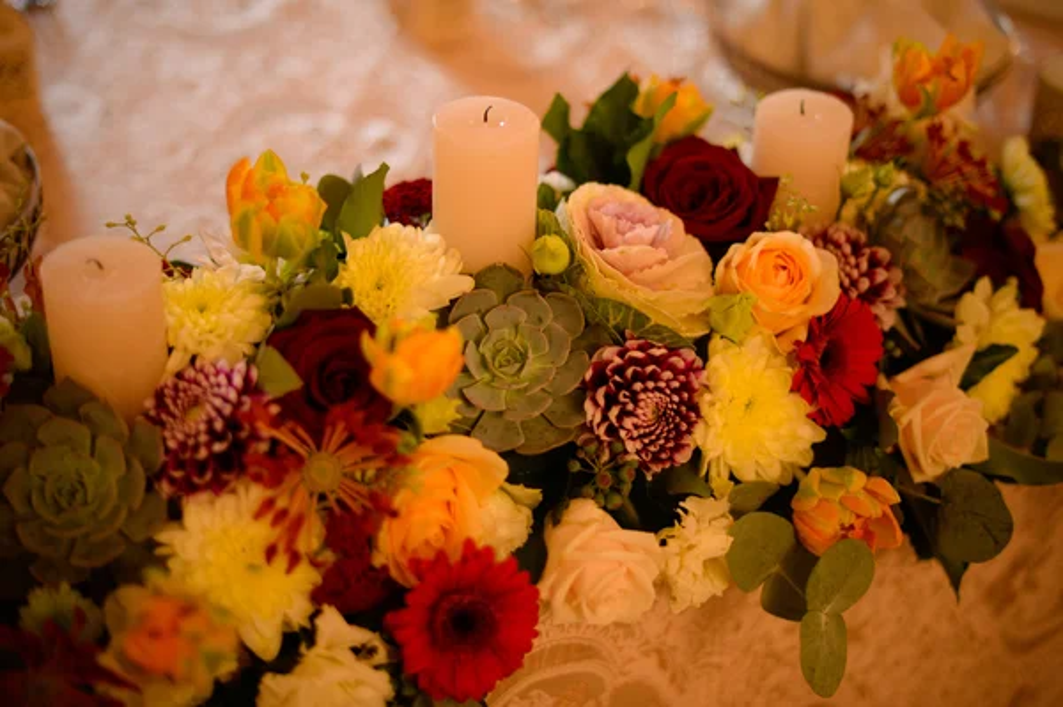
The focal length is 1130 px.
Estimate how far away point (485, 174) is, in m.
0.740
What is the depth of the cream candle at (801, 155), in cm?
91.6
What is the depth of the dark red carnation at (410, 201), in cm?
84.7
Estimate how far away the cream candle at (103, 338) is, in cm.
63.8
